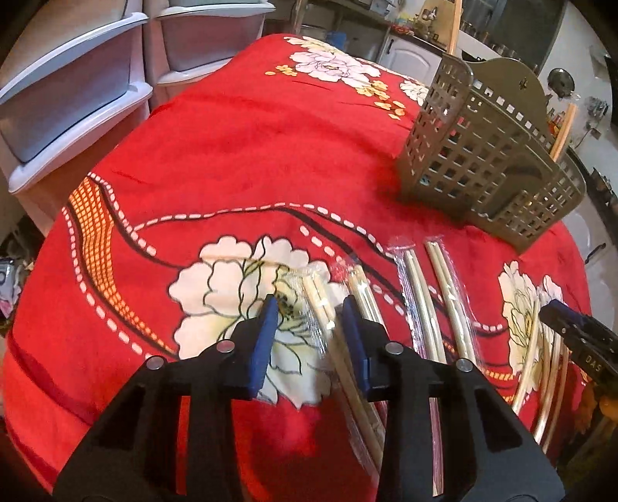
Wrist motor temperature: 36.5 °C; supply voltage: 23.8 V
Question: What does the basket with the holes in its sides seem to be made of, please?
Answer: Grey plastic

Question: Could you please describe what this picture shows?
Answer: A robot gripper is held over a red floral cloth with several pairs of chopsticks on it, some in clear wrappers, near a grey perforated basket in a kitchen-like room.

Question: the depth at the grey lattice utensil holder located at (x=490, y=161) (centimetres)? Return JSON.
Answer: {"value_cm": 13.1}

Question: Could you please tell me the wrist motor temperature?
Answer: 36.5 °C

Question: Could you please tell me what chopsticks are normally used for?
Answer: They are normally used for picking up and eating food.

